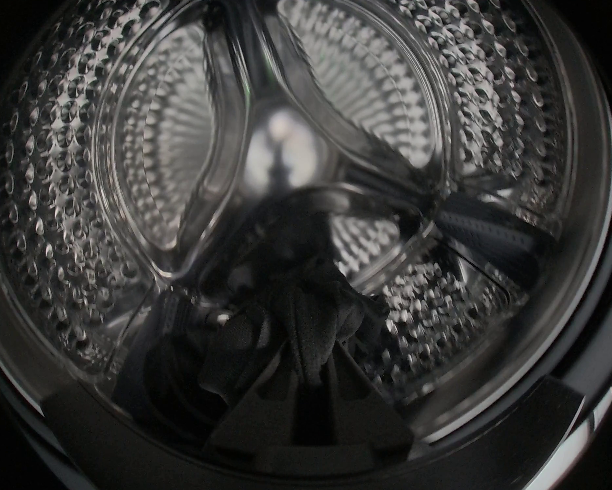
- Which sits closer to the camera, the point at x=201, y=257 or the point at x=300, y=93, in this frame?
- The point at x=300, y=93.
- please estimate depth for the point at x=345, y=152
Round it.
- ~16 centimeters.
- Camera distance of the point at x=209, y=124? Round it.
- ~13 centimeters.
